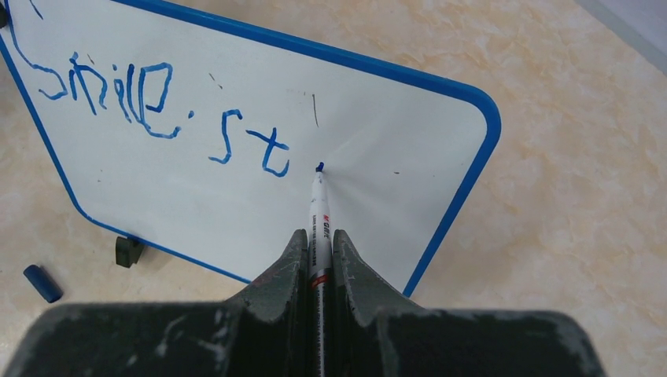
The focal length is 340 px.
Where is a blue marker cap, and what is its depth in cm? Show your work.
Pixel: (35, 274)
Opposite edges: (29, 266), (57, 300)
Span in the image = √((57 − 29)² + (300 − 266)²) = 44 px
True span ≈ 4.4 cm
Depth = focal length × true span ÷ span in the image = 340 × 4.4 ÷ 44 = 34.0 cm
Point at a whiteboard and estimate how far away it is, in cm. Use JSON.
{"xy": [193, 106], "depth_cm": 20.8}
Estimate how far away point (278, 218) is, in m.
0.238
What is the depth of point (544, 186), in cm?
32.0
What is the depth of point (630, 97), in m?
0.329
